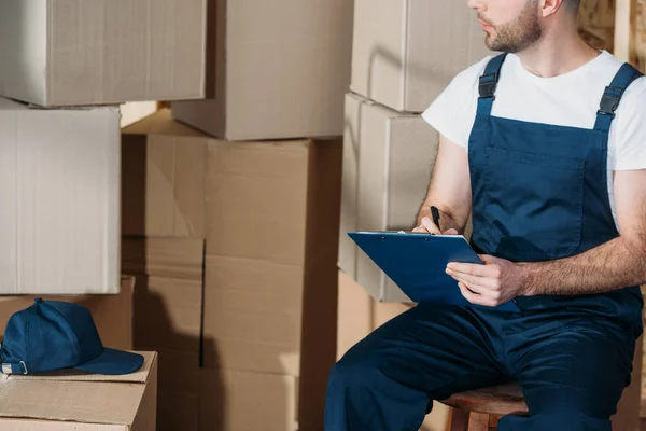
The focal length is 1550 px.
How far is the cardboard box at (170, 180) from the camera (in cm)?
381.4
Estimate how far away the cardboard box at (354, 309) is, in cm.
355.5
